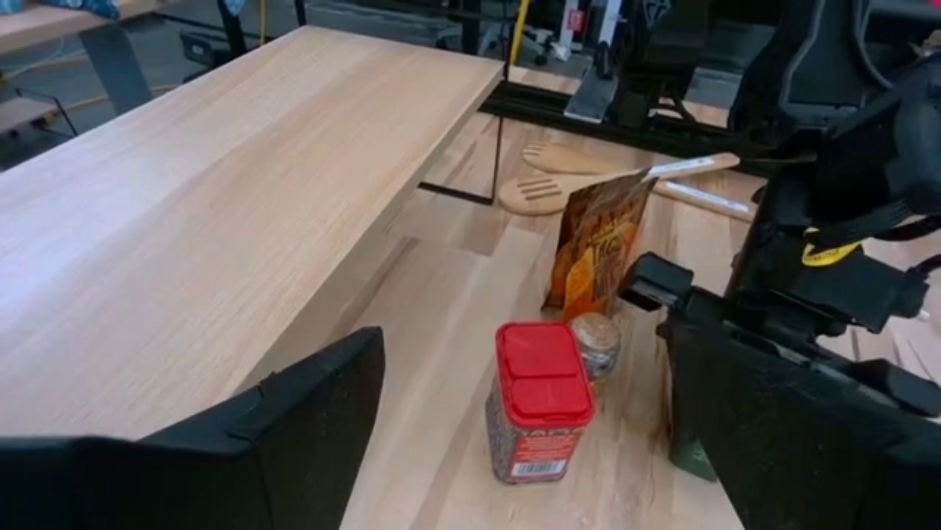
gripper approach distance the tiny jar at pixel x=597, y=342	7.1 in
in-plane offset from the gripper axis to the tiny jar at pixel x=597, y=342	right: 2.7 in / down: 3.8 in
